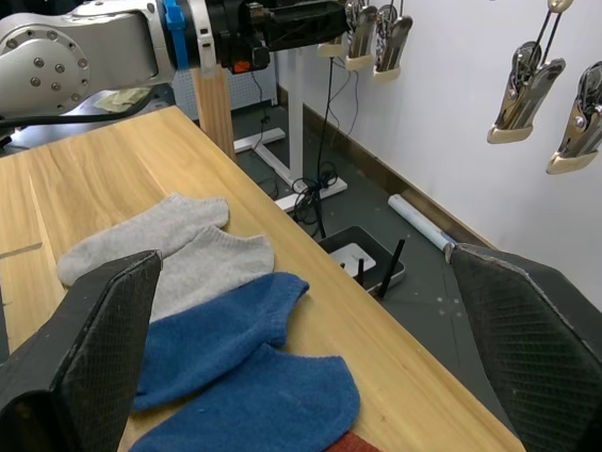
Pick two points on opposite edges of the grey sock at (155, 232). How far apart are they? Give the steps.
Actual span ≈ 19.6 cm
Edges: (60, 281), (222, 199)
Apparent span = √((222 − 60)² + (281 − 199)²) = 182 px
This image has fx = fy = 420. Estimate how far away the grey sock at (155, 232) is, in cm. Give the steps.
Depth = focal length × actual span / apparent span = 420 × 19.6 / 182 = 45.2 cm
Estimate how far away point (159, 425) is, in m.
0.294
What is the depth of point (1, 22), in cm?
25.4
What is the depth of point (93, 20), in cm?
26.4
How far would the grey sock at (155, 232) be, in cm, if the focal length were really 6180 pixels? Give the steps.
Depth = focal length × actual span / apparent span = 6180 × 19.6 / 182 = 665.5 cm
